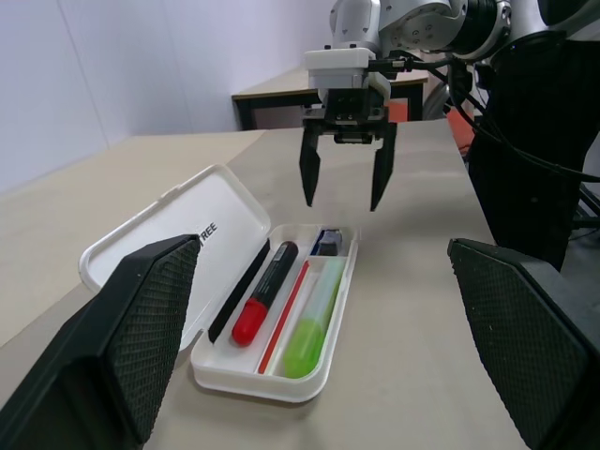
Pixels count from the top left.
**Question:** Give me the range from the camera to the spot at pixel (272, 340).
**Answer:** 25.6 centimeters

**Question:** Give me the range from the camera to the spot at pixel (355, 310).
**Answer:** 28.3 centimeters

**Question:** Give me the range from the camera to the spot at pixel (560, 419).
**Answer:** 6.1 centimeters

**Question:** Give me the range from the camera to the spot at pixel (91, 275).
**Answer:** 20.1 centimeters

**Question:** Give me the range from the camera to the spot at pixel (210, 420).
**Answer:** 21.1 centimeters

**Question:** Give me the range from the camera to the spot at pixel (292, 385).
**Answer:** 21.0 centimeters

